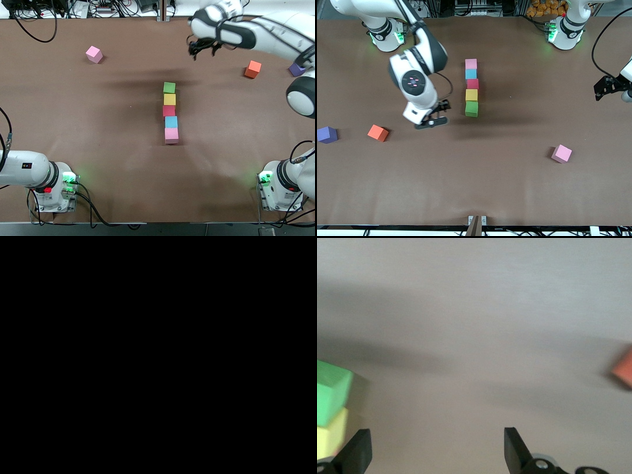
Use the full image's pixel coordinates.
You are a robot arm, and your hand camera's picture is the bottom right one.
[request] Self-check: in my camera frame, up or down to aim at the orange cube @ <628, 366>?
[reply] up
[request] How much do the fingers need to go left or right to get in line with the orange cube @ <628, 366> in metres? Roughly is fine.
[reply] right: 0.27 m
[request] How far forward along the gripper's pointing direction does the orange cube @ <628, 366> sit relative to the gripper's fingertips in metres? Roughly is fine.
[reply] 0.17 m
